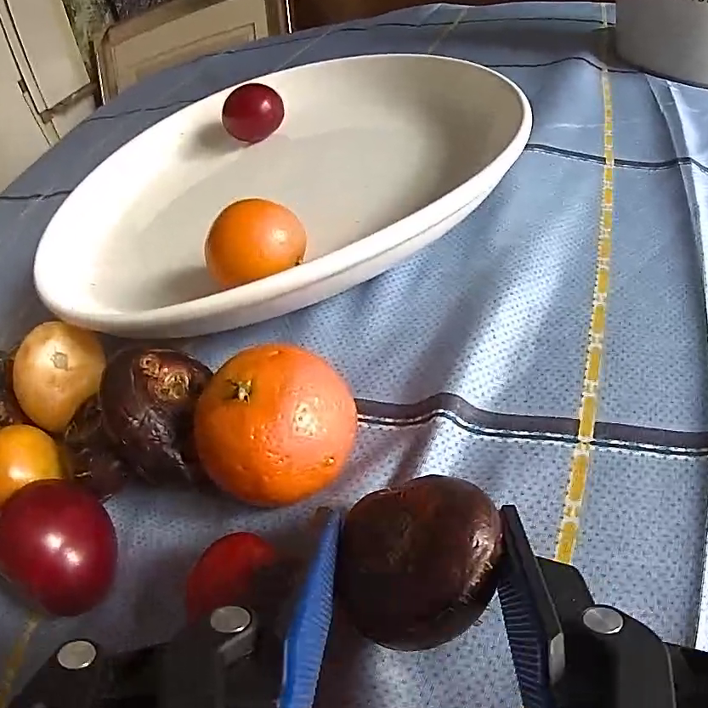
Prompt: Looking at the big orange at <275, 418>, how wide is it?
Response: 1.7 in

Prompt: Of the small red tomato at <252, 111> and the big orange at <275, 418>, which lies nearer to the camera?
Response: The big orange

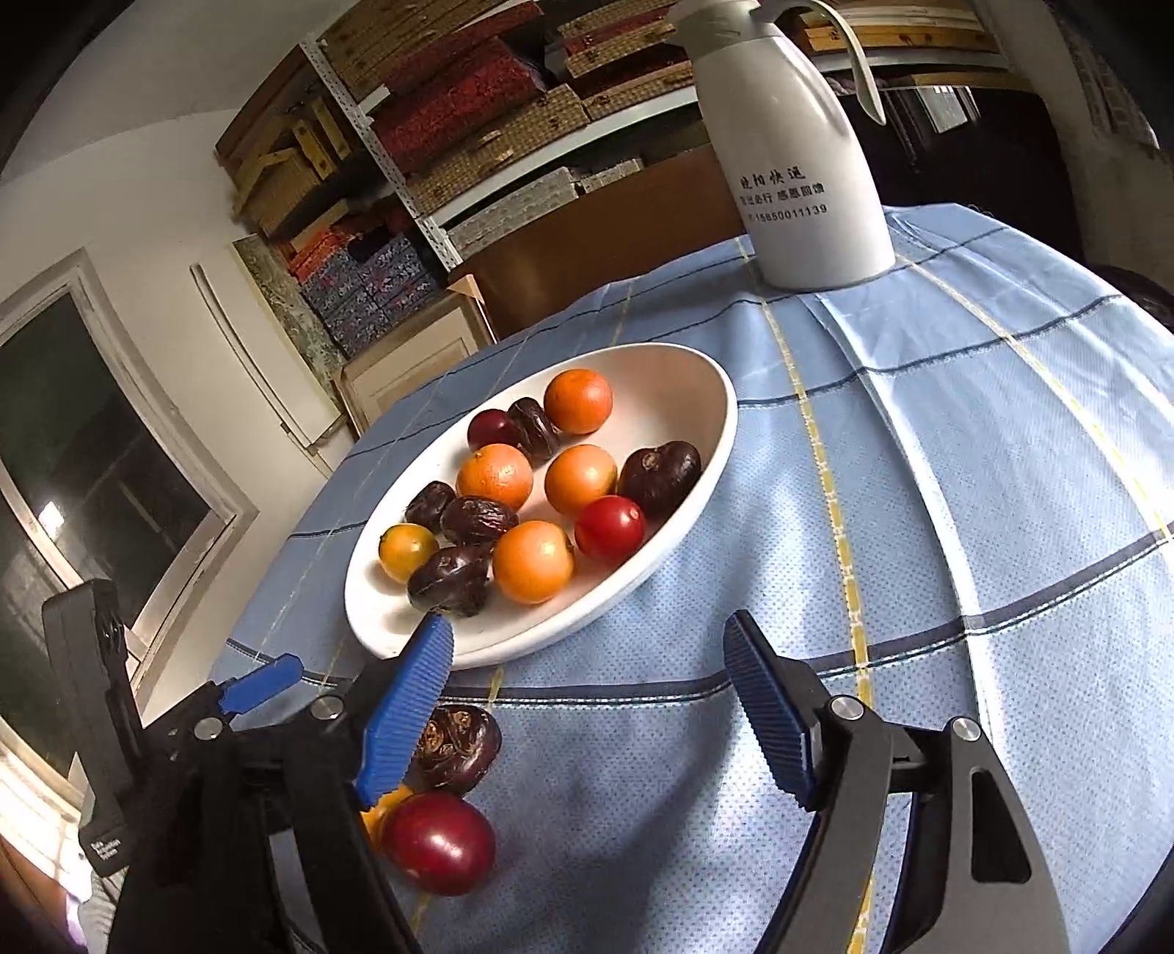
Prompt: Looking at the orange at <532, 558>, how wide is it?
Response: 1.4 in

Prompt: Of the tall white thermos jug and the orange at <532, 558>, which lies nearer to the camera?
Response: The orange

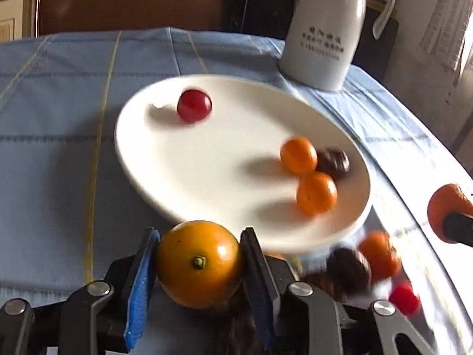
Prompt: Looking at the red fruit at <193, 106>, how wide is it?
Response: 1.5 in

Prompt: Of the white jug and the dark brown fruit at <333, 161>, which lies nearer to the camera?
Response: The dark brown fruit

